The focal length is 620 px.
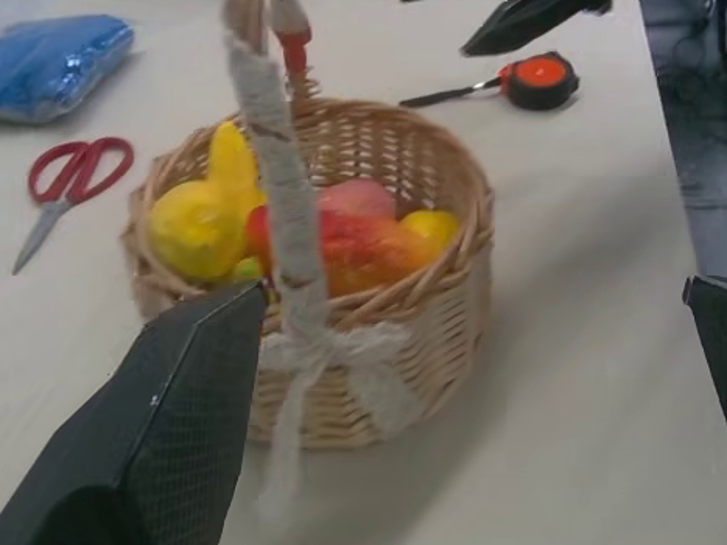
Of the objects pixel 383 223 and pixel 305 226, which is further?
pixel 383 223

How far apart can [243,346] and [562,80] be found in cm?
49.9

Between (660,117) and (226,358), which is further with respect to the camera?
(660,117)

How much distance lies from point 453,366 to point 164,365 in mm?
265

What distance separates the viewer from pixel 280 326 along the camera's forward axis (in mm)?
258

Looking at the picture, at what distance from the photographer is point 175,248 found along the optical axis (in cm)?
32.5

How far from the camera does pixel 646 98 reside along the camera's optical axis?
53.1cm

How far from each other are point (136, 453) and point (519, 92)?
1.718 ft

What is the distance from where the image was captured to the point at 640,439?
0.983ft

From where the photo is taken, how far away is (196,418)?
0.236 ft

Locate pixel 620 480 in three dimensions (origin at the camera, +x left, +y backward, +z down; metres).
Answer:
(-0.122, -0.285, 0.099)

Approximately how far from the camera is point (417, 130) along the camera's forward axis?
37.8cm

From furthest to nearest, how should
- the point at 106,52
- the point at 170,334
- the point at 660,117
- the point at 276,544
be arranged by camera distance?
the point at 106,52
the point at 660,117
the point at 276,544
the point at 170,334

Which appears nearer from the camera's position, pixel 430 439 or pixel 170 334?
pixel 170 334

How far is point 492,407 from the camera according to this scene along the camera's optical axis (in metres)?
0.321

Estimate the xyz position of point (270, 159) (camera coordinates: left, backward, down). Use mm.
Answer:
(32, -215, -39)

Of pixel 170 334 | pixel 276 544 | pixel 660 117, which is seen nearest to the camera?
pixel 170 334

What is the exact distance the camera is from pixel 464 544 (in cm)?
27.2

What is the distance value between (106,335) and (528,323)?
263mm

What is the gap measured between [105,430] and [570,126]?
1.676 feet

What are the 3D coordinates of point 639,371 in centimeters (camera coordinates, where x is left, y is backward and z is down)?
(-15.1, -32.8, 5.4)

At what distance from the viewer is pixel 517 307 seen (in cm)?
37.0

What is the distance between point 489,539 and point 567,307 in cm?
15.1
